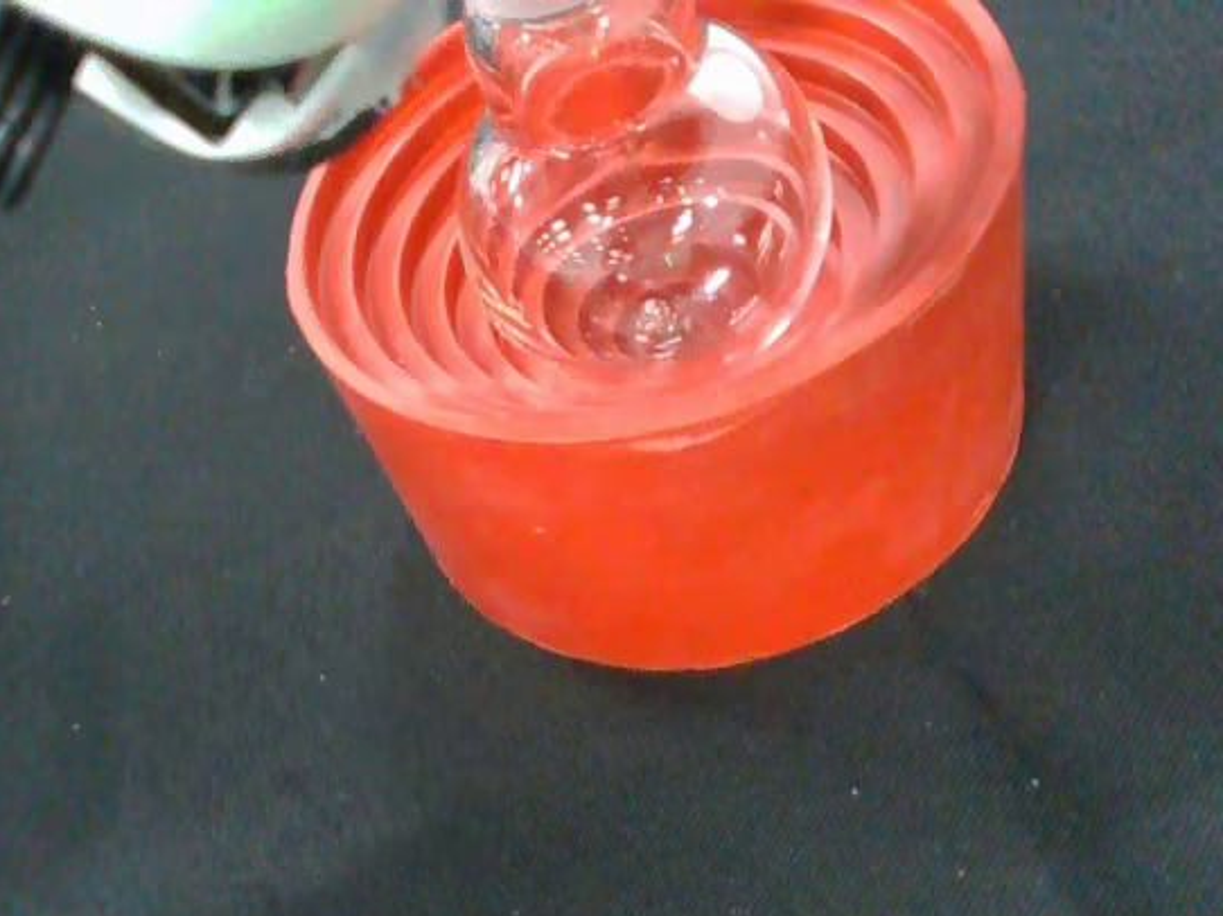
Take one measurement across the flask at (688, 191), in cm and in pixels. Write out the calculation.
True span ≈ 4.6 cm
Opposite edges: (465, 191), (831, 191)
Span in pixels = 831 − 465 = 366 px
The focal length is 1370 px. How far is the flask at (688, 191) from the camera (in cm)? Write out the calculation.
Depth = focal length × true span ÷ span in pixels = 1370 × 4.6 ÷ 366 = 17.2 cm
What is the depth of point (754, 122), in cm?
16.8
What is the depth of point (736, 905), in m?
0.166
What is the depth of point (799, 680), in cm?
18.1
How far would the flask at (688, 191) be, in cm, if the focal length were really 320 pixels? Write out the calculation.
Depth = focal length × true span ÷ span in pixels = 320 × 4.6 ÷ 366 = 4.0 cm
